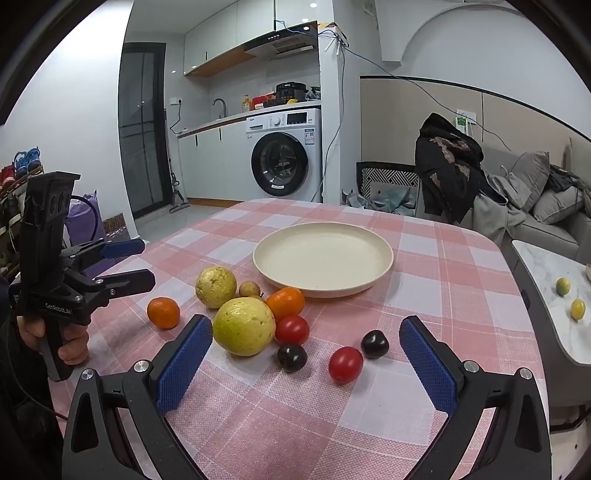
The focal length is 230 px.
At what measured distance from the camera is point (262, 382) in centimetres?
16.7

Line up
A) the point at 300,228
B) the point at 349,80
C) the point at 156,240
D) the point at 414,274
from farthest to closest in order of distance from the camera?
1. the point at 156,240
2. the point at 349,80
3. the point at 300,228
4. the point at 414,274

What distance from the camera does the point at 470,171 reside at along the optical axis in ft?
2.827

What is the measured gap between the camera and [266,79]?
1767mm

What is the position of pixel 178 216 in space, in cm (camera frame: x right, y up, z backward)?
(-133.4, 40.9, -207.8)

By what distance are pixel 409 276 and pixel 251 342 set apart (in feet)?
0.749

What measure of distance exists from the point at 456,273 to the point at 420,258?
0.066 meters

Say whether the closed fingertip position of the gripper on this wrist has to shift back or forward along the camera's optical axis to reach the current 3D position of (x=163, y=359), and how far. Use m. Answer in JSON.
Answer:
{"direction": "back", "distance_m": 0.063}

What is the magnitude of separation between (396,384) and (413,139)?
6.080 feet

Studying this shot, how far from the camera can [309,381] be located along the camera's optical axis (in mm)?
168

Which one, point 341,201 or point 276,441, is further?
point 341,201

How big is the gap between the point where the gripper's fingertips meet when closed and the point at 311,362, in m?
0.081

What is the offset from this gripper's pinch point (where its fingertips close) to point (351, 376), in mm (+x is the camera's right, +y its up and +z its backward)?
(33, -54, -22)

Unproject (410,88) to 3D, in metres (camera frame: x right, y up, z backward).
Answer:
(0.821, 1.318, -1.281)

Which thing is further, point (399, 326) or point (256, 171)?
point (256, 171)

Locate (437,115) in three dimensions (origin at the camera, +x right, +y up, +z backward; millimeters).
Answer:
(707, 753, -893)

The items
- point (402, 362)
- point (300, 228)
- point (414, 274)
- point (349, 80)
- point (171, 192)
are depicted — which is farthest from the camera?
point (171, 192)

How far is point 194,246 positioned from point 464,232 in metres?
0.574

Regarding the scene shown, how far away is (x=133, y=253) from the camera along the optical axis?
217mm

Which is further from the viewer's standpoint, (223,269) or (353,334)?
(223,269)

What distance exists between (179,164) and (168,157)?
17.7cm

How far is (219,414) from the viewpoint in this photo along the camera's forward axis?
137 mm

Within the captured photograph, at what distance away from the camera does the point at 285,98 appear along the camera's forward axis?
1.511 meters

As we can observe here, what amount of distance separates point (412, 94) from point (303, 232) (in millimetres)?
1739

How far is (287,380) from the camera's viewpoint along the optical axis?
16.8cm

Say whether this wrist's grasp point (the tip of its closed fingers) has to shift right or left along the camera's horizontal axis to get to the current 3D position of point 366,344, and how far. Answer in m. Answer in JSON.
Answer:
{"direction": "right", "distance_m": 0.051}

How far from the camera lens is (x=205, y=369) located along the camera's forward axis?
0.175 meters
